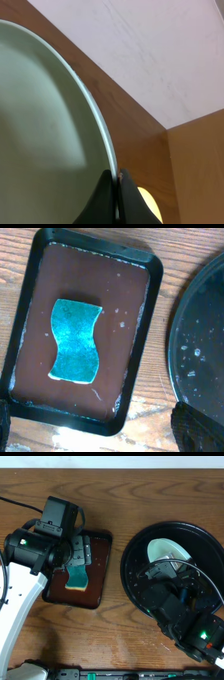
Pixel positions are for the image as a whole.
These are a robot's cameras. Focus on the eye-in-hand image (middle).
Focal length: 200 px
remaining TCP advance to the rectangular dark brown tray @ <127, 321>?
23.1 cm

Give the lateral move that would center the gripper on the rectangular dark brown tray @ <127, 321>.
5.7 cm right

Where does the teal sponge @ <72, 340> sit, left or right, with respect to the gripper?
left

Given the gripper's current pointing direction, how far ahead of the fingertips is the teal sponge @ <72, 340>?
19.2 cm

